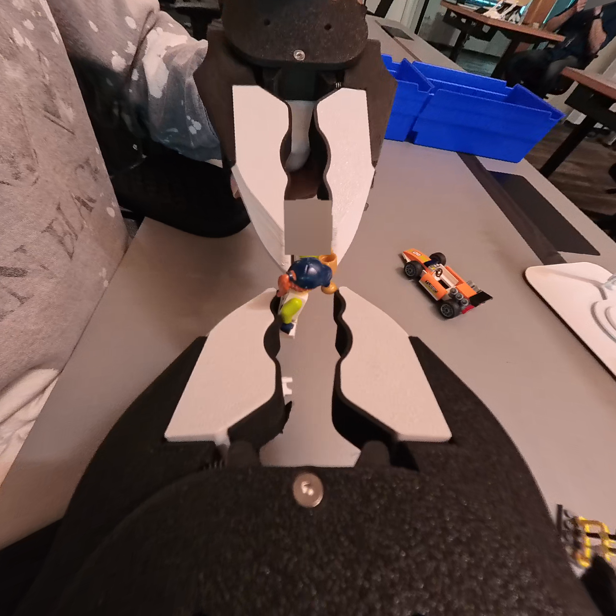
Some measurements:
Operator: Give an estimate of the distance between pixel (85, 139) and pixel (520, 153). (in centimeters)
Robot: 80
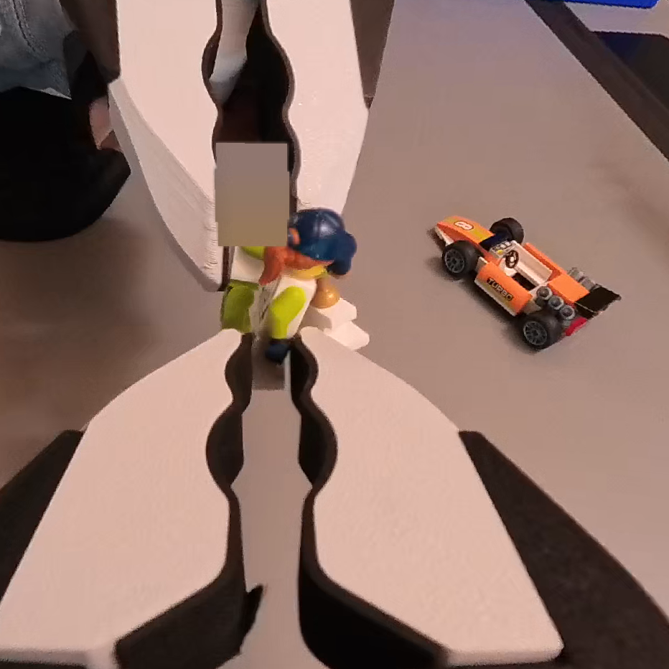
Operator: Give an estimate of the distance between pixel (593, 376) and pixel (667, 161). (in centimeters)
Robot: 26
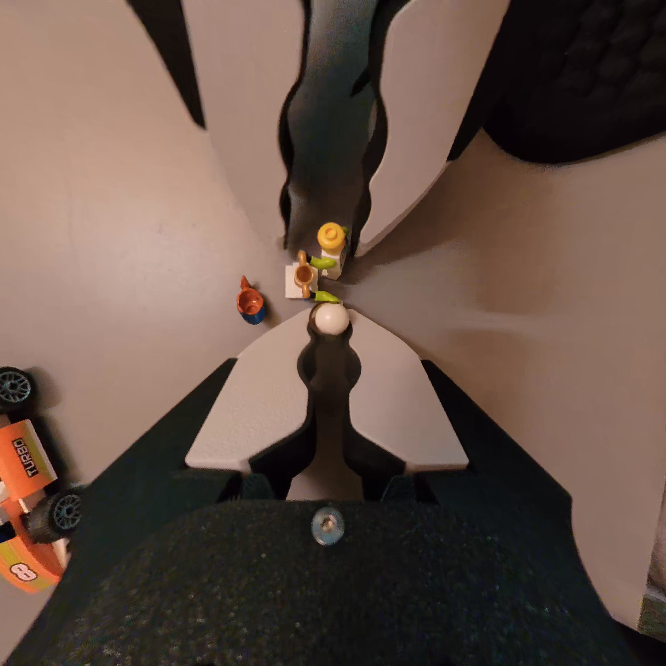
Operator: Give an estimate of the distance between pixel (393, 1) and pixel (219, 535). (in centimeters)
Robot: 12
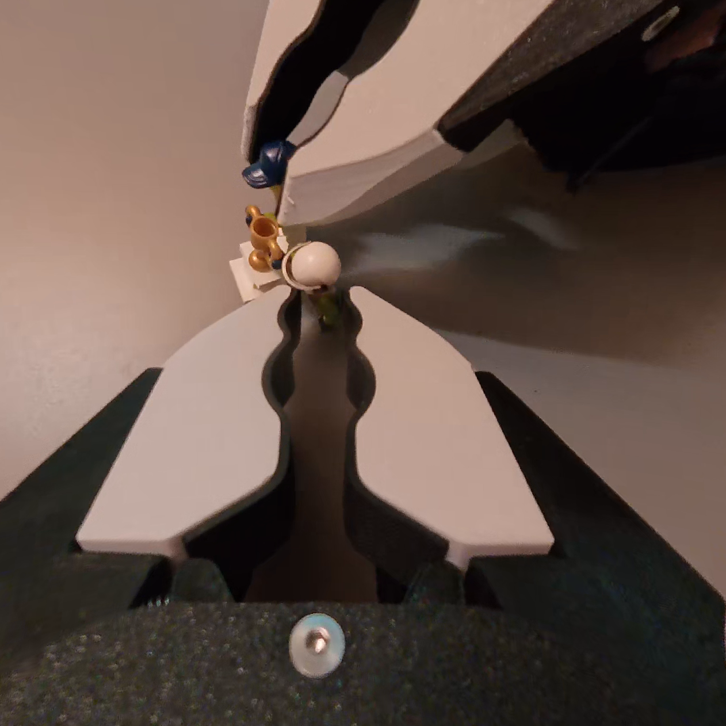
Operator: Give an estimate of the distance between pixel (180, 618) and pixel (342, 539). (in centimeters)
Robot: 9
